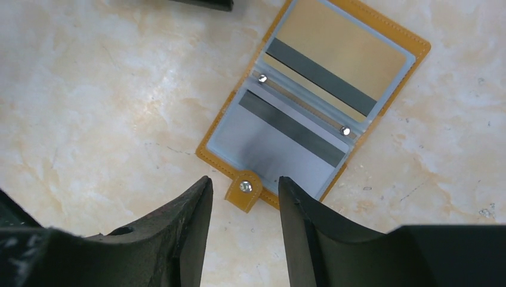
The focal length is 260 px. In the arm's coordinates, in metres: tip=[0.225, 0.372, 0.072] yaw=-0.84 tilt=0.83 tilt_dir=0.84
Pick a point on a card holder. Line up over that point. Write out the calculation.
Card holder: at (338, 58)
Spot straight below the gripper: (254, 169)
Gap right in the image ≈ 0.059 m
Gap up in the image ≈ 0.081 m
Image right, in the arm's axes = (cos(yaw), sin(yaw)) = (cos(-0.84), sin(-0.84)) = (0.667, -0.745)
Image up, in the arm's axes = (-sin(yaw), cos(yaw)) = (0.745, 0.667)
Move = gap right · image right + gap up · image up = 0.059 · (0.667, -0.745) + 0.081 · (0.745, 0.667) = (0.100, 0.010) m
Target = tip + move = (0.225, 0.372) + (0.100, 0.010) = (0.325, 0.382) m
Distance to move = √(0.100² + 0.010²) = 0.100 m
Lined up before the move (within 0.02 m)? 0.100 ≥ 0.02, so no
